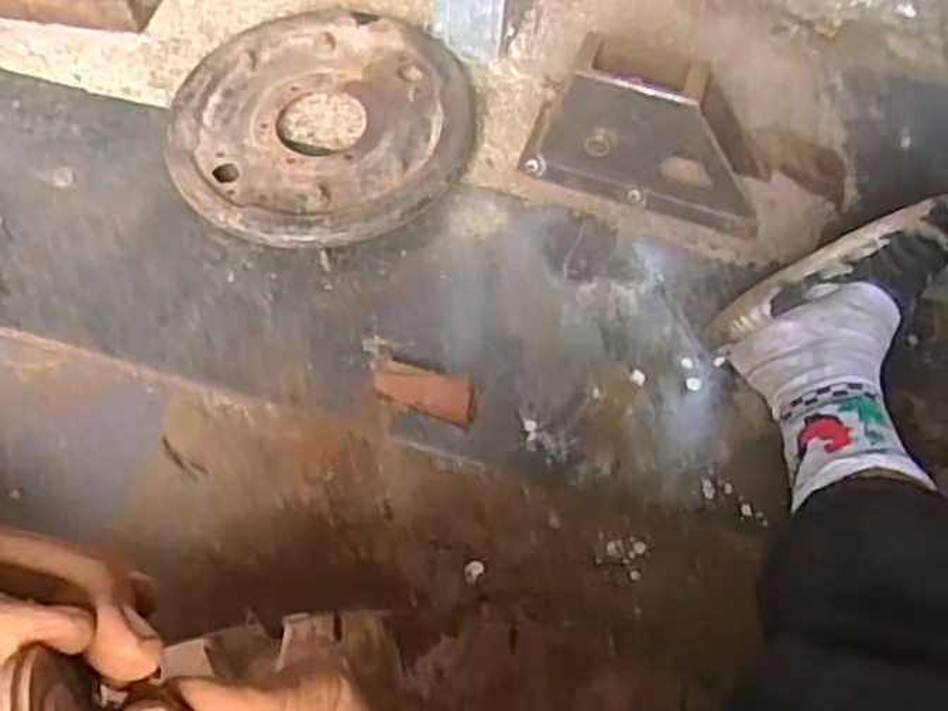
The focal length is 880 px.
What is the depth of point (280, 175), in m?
0.879
